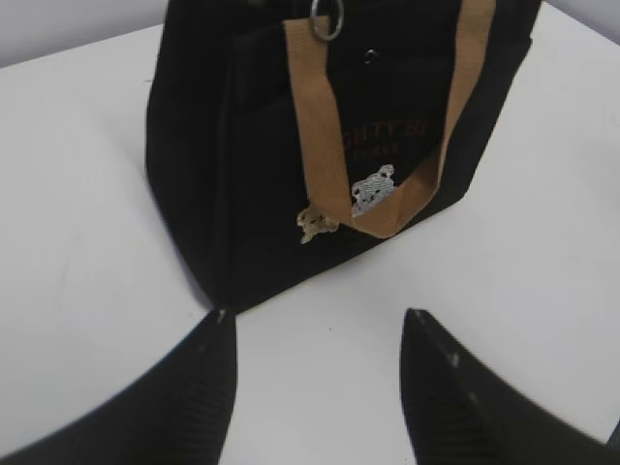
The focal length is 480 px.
**Question:** Find the real distance, not the image one, between pixel (111,212) and pixel (457,307).
**Answer:** ~0.285 m

**Question:** At what distance from the camera does pixel (143,104) appear?
**Answer:** I'd say 0.467 m.

**Question:** please estimate depth for pixel (111,212)
**Answer:** Looks like 0.389 m.

**Question:** Could you check if pixel (517,147) is closer to the camera than 0.22 m?
**Answer:** no

**Question:** Of pixel (571,226) and pixel (560,76), which sits deeper in the scene?
**Answer:** It's pixel (560,76).

**Question:** Estimate the real-world distance between pixel (143,104) and pixel (560,76).
**Answer:** Straight line: 0.469 m.

**Question:** How far is pixel (197,202) from me, looking through this camera?
**Answer:** I'd say 0.296 m.

**Question:** Estimate the camera's range to pixel (457,307).
**Answer:** Roughly 0.371 m.

